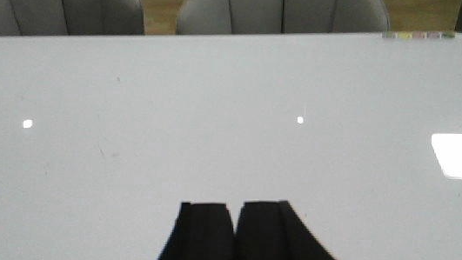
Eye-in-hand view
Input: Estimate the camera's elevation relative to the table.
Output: roughly 15.4 inches
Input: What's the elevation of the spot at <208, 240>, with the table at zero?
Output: roughly 12.4 inches
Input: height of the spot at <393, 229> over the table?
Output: roughly 0.0 inches
